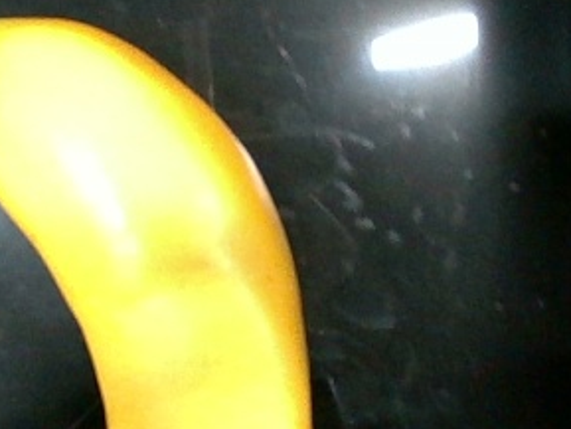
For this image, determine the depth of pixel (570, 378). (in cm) Approximately 16.3 centimeters.
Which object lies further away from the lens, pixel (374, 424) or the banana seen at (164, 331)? Looks like pixel (374, 424).
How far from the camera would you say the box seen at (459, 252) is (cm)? Roughly 16.0 centimeters.
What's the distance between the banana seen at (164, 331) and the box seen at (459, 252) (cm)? It comes to 7.0 centimeters.
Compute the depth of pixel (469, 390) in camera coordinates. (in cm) Roughly 16.2 centimeters from the viewpoint.
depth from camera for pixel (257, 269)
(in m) The camera is 0.120 meters from pixel (257, 269).
